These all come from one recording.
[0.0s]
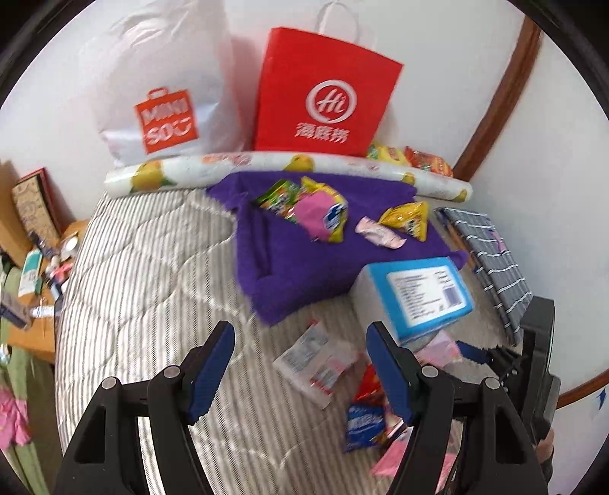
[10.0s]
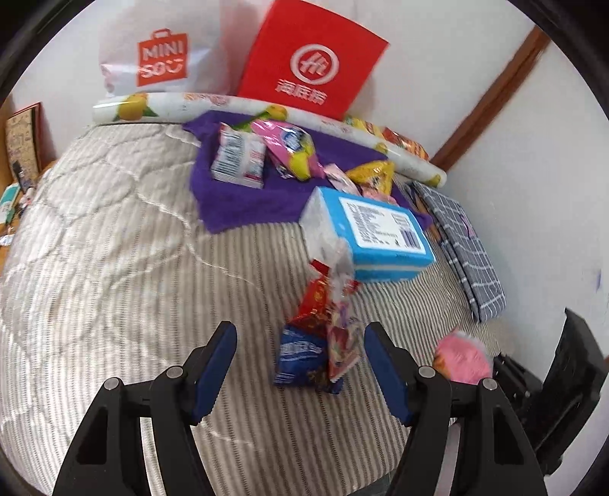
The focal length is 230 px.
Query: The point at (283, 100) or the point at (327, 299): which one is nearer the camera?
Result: the point at (327, 299)
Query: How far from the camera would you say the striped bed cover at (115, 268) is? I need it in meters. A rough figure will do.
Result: 0.16 meters
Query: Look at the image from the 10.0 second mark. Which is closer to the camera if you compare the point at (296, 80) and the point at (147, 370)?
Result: the point at (147, 370)
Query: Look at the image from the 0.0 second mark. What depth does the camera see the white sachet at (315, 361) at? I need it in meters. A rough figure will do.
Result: 0.23 meters
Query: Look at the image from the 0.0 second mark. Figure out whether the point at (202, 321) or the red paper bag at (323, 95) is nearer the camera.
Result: the point at (202, 321)
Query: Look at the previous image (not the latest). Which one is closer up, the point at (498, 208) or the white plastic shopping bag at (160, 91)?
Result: the white plastic shopping bag at (160, 91)
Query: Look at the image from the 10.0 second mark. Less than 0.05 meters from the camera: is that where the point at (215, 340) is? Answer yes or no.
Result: no
